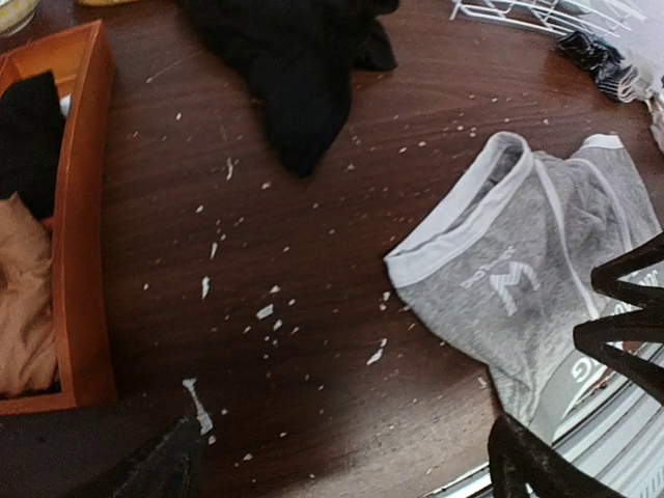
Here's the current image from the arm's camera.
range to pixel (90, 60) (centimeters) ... 17
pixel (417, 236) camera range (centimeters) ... 22
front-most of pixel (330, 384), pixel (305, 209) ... pixel (330, 384)
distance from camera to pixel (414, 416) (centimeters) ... 19
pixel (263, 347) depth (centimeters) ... 18
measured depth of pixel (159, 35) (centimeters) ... 25
